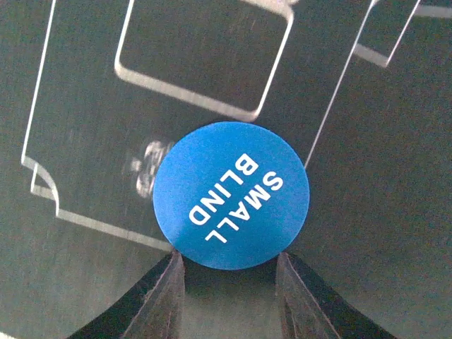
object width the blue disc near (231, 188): 2in
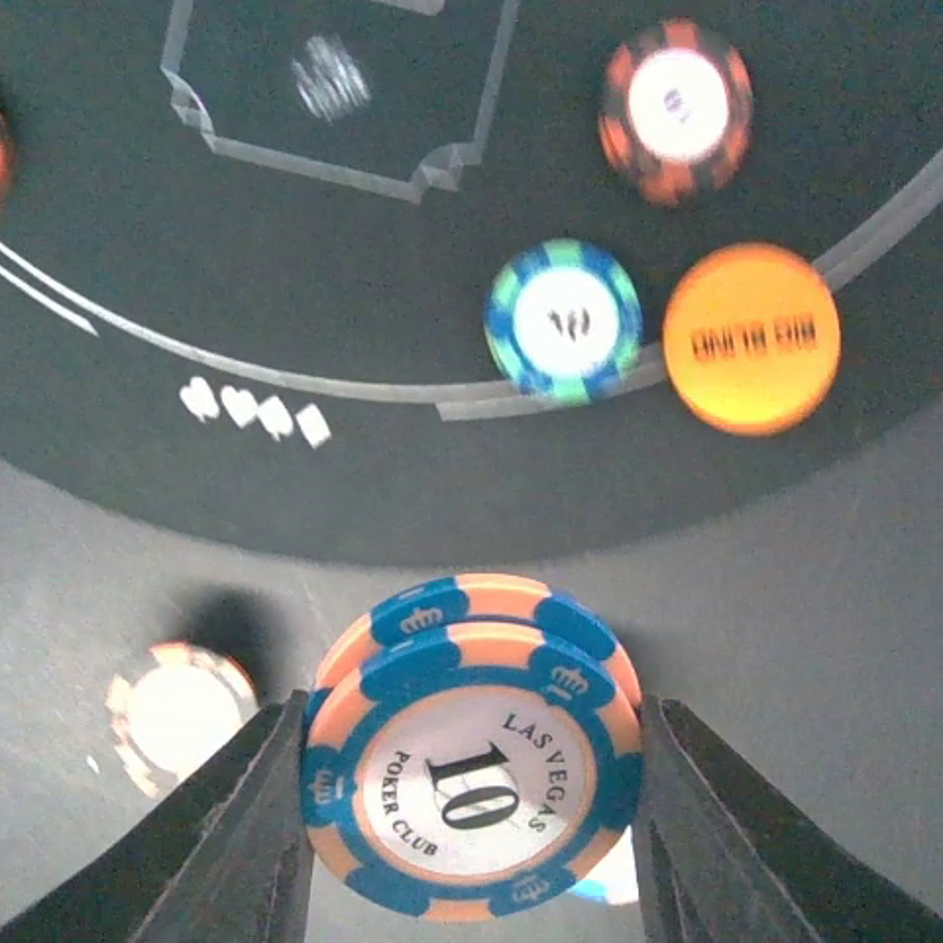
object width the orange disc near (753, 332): 2in
